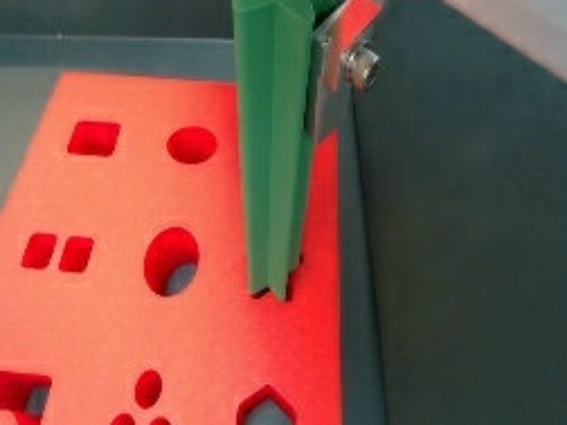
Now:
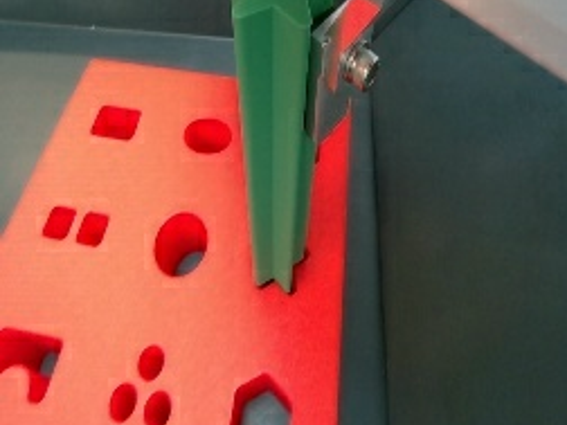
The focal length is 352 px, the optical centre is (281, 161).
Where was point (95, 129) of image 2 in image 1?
[71, 147]
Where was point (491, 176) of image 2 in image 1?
[477, 165]
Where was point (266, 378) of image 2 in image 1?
[268, 390]
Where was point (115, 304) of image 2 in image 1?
[106, 332]
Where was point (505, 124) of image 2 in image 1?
[488, 113]
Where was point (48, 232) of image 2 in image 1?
[27, 263]
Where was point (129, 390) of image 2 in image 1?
[126, 420]
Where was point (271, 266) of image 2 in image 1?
[266, 274]
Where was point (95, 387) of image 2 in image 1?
[90, 422]
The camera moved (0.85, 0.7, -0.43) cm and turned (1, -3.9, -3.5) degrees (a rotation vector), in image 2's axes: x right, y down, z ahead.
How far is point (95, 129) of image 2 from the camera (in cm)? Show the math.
Match in image 1: (71, 147)
Lens distortion: small, but non-square pixels can throw off triangulation
Depth by eye ≈ 27.9 cm
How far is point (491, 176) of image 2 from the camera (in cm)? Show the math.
Match in image 1: (477, 165)
Lens distortion: small
Corrected for the turn = (477, 165) rotated by (-1, 3.9, 3.5) degrees = (509, 185)
Parallax in x = 509 - 491 = 18 px
Pixels from centre = 509 - 281 = 228 px
Depth = (focal length · move right - pixels from centre · move ahead) / parallax = (352 · 0.85 - 228 · (-0.43)) / 18 = (299.2 - (-98.04)) / 18 = 397.24 / 18 = 22.1 cm
